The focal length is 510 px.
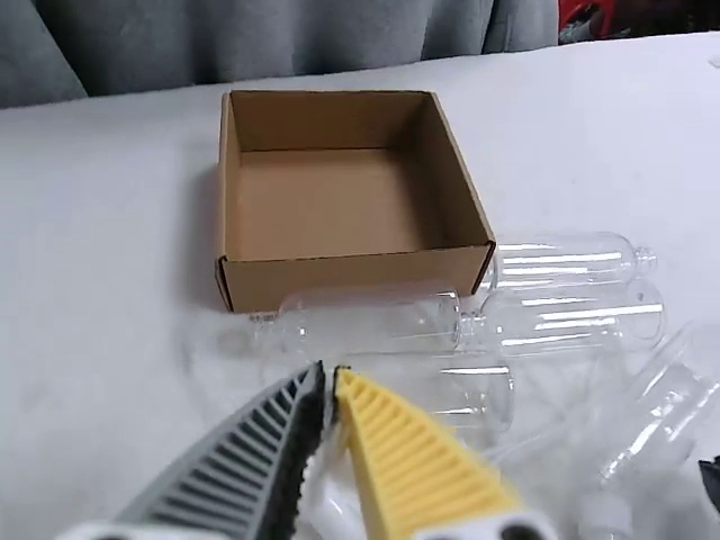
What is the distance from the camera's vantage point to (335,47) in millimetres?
488

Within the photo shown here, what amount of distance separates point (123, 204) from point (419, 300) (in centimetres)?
22.2

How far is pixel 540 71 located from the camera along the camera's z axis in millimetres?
468

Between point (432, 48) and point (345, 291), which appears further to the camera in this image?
point (432, 48)

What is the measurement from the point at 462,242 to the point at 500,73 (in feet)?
0.745

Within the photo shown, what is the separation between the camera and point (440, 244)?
339 mm

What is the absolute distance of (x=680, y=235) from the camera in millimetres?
336

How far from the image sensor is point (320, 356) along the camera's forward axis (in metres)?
0.284

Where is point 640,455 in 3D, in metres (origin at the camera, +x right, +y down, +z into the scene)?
(0.138, 0.091, 0.253)

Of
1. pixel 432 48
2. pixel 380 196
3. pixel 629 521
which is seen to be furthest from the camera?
pixel 432 48

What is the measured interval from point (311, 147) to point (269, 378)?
0.653ft

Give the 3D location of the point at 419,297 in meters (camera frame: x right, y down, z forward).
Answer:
(0.034, 0.016, 0.306)

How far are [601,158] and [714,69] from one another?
0.188 meters

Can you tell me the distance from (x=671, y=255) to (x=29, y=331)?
1.292 ft

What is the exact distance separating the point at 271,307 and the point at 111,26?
297 mm

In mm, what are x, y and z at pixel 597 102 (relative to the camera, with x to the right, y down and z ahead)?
(201, -144, 434)

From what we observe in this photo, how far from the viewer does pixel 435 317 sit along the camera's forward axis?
29.8 centimetres

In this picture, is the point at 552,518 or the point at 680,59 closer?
the point at 552,518

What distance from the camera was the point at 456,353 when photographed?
0.285 meters

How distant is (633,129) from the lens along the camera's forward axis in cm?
40.9

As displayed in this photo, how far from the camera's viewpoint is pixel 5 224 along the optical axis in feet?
1.157

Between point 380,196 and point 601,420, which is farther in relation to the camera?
point 380,196

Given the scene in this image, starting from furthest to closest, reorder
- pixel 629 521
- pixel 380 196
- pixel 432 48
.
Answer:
pixel 432 48
pixel 380 196
pixel 629 521
